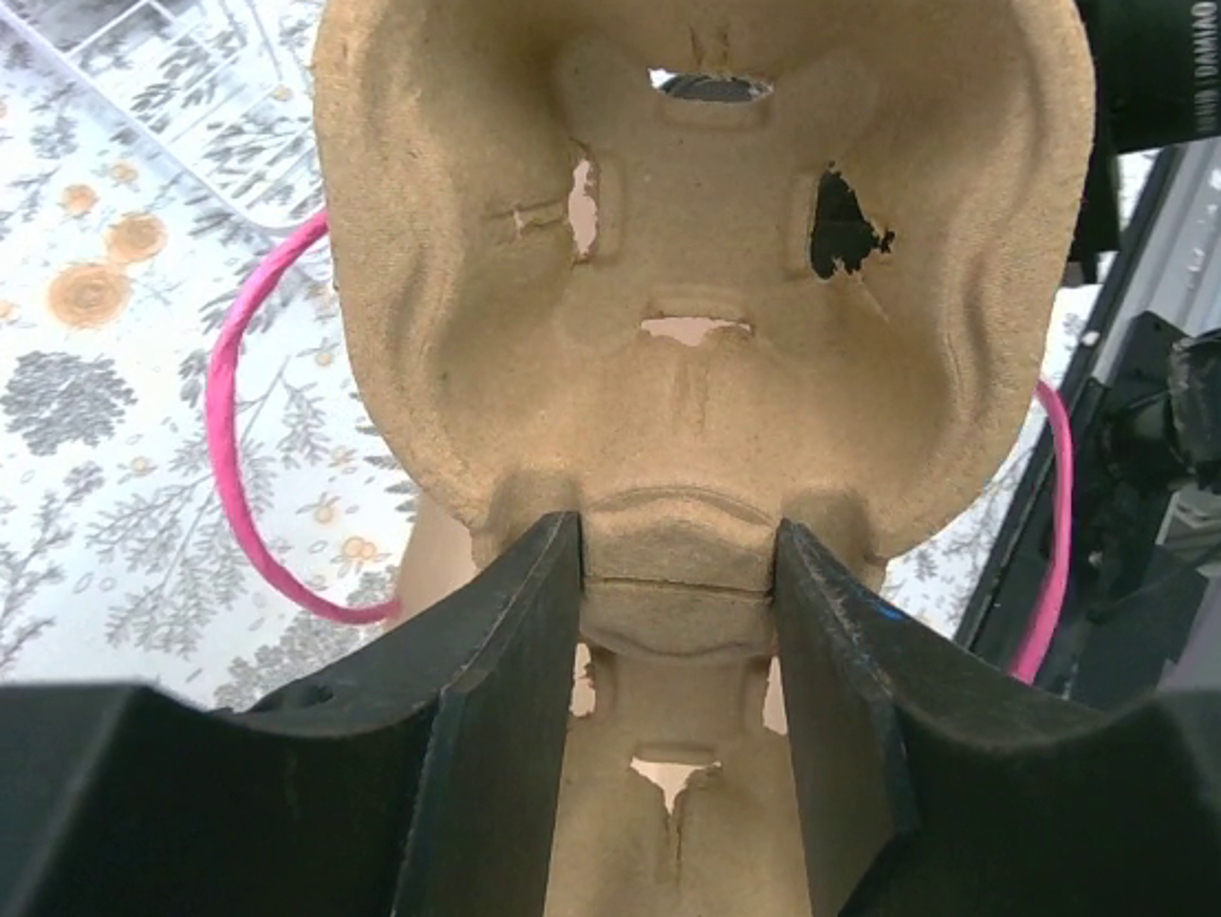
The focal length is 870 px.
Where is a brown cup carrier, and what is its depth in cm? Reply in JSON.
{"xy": [660, 375], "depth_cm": 15.7}
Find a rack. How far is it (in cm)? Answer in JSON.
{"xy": [199, 60], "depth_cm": 51.1}
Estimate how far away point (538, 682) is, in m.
0.102
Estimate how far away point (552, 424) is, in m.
0.150
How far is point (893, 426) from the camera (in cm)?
14.2
